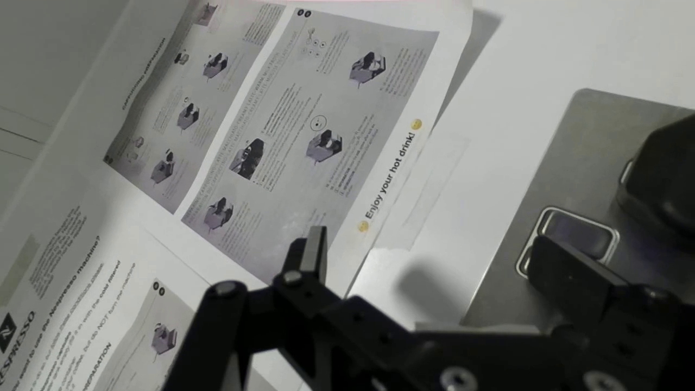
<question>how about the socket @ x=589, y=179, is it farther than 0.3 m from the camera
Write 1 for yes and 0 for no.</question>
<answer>0</answer>
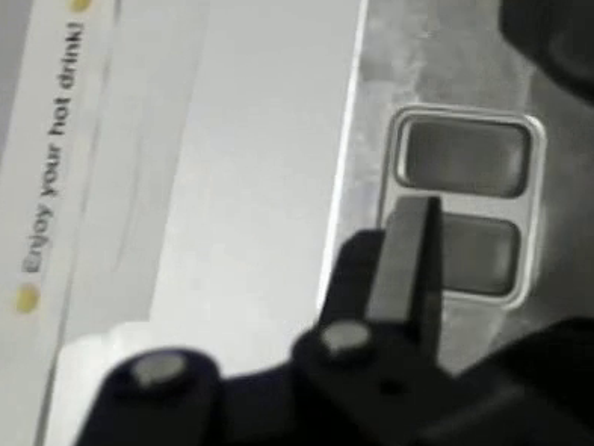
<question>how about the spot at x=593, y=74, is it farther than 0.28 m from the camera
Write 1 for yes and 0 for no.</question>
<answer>0</answer>
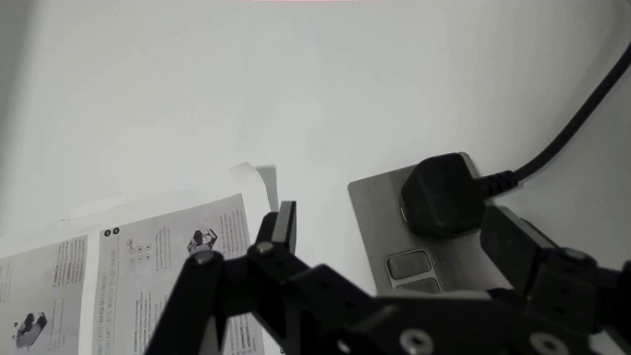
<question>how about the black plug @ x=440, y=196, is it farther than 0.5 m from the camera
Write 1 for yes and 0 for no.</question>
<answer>0</answer>
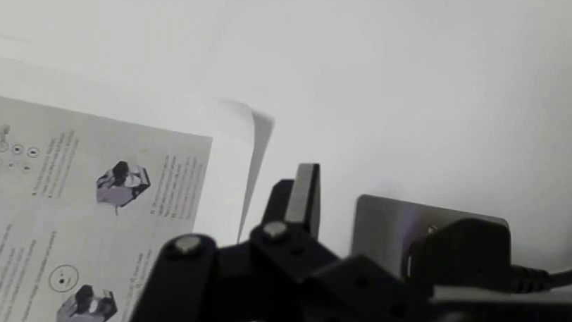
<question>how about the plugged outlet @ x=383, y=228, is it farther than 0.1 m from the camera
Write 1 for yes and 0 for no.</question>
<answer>1</answer>
